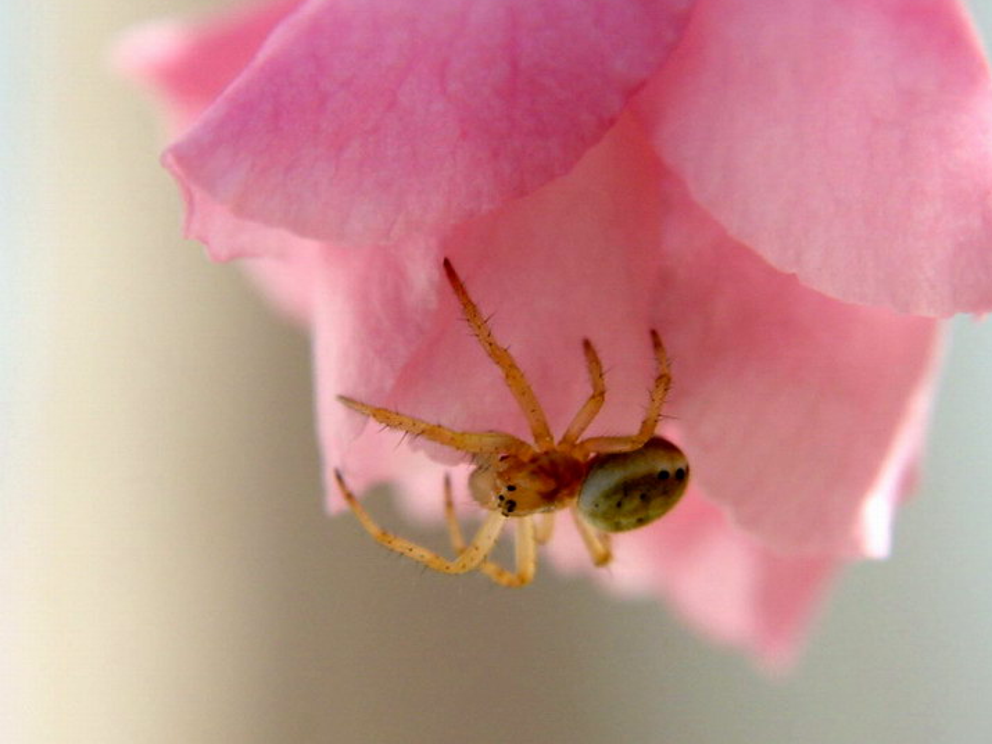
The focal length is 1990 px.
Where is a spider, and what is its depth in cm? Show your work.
Pixel: (540, 468)
Edge pixels: (340, 487), (684, 457)
Size in pixels = √((684 - 340)² + (487 - 457)²) = 345 px
Physical size ≈ 1.0 cm
Depth = focal length × physical size / size in pixels = 1990 × 1.0 / 345 = 5.8 cm
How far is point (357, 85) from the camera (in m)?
0.046
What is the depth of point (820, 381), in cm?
5.4
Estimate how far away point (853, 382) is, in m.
0.054
